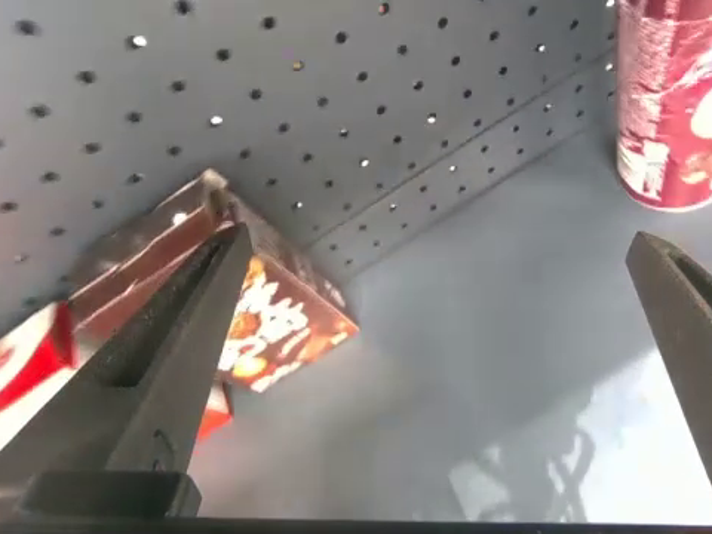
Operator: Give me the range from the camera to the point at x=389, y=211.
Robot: Approx. 34.1 cm.
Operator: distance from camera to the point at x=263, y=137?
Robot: Approx. 26.7 cm.
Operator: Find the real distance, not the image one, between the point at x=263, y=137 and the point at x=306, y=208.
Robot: Approx. 5.9 cm.
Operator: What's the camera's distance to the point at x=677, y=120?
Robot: Approx. 23.5 cm.
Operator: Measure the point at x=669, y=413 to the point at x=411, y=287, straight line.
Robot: Approx. 17.7 cm.
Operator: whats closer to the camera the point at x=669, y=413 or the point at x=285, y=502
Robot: The point at x=669, y=413.
